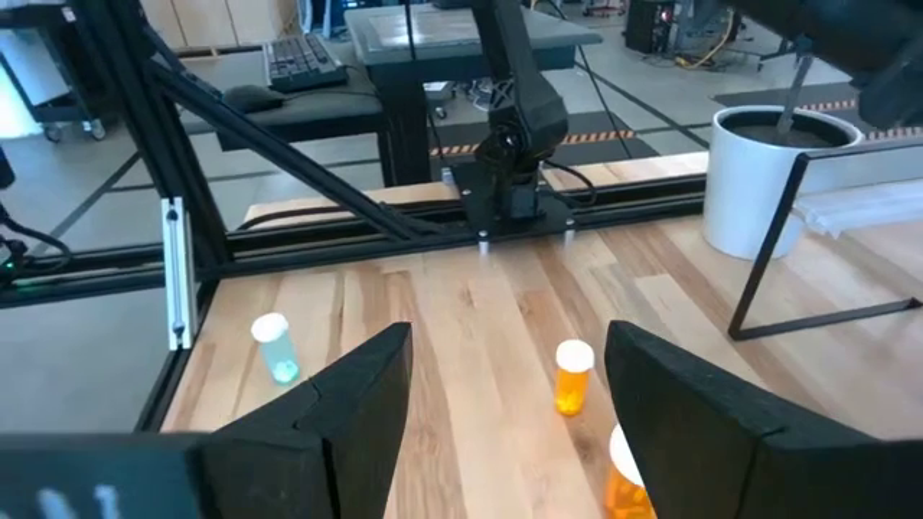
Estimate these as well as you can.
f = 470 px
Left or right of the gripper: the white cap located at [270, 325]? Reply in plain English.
Pretty sure it's left.
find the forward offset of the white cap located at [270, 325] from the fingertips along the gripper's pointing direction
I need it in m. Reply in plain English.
Around 0.242 metres forward.
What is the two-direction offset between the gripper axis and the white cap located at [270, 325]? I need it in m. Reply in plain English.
The gripper should go 0.172 metres left and 0.128 metres down.
